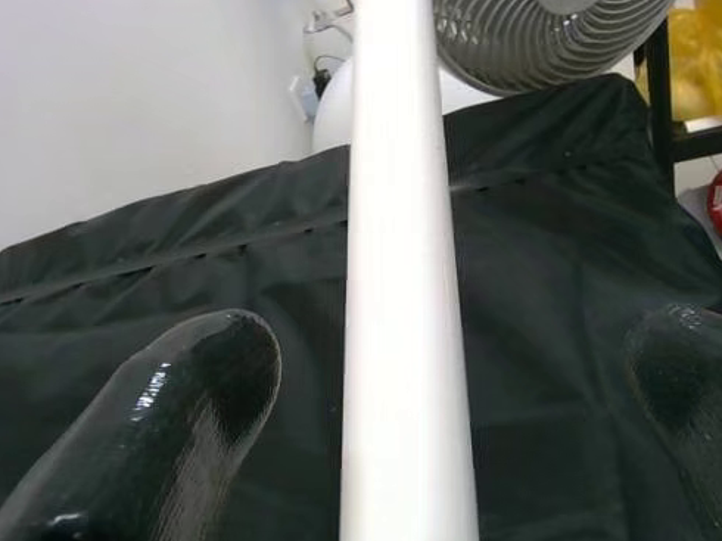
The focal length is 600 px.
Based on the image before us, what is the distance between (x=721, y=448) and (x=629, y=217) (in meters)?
0.281

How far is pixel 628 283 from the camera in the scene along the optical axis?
282mm

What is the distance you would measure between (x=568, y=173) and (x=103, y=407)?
37.0cm

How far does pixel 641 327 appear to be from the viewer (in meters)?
0.100

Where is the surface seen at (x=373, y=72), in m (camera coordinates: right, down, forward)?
(0.005, -0.078, 0.238)

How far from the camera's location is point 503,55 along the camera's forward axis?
1.686ft

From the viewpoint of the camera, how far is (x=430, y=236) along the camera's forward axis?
0.626 feet

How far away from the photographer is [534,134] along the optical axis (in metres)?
0.440

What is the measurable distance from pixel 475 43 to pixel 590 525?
419 millimetres

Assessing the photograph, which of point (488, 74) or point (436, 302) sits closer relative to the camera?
point (436, 302)

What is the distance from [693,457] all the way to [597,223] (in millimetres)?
270

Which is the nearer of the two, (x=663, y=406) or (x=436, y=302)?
(x=663, y=406)

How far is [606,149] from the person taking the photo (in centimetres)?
39.6

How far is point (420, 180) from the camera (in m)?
0.204

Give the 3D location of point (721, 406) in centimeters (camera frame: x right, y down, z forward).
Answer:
(4.8, 1.8, 7.4)

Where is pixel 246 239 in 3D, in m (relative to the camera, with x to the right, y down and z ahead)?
(-0.083, -0.023, 0.443)

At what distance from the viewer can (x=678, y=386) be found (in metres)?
0.087

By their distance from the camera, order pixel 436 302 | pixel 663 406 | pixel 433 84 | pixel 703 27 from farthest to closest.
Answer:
pixel 703 27, pixel 433 84, pixel 436 302, pixel 663 406

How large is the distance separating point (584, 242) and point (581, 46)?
0.262m

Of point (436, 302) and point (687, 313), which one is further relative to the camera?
point (436, 302)

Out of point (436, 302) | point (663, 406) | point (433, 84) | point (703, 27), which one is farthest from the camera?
point (703, 27)

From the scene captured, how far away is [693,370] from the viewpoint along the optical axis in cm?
8.2

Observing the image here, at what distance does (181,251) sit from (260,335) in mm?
383
